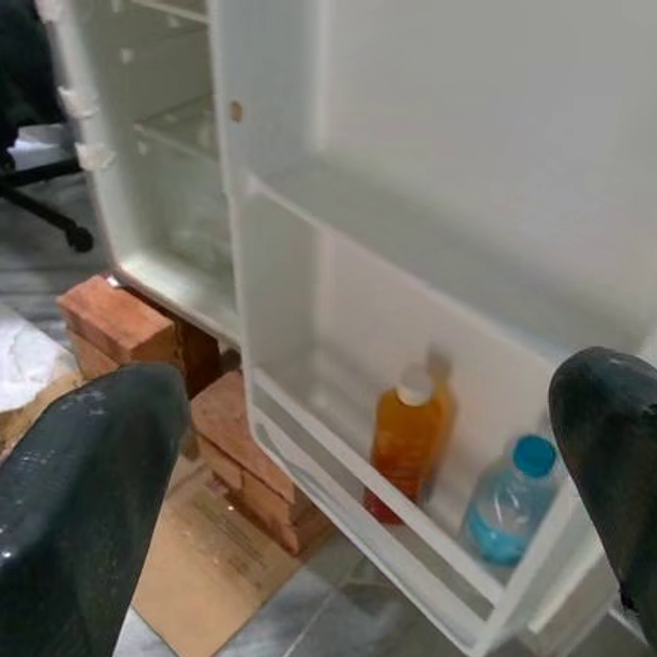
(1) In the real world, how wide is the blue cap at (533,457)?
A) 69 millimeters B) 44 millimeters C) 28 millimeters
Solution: C
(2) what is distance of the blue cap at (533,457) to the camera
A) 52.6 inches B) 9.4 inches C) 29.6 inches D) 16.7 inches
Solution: D
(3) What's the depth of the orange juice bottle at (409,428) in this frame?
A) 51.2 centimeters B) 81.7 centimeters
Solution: A
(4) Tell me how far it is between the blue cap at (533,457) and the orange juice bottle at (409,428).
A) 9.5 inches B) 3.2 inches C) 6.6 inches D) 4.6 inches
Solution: D
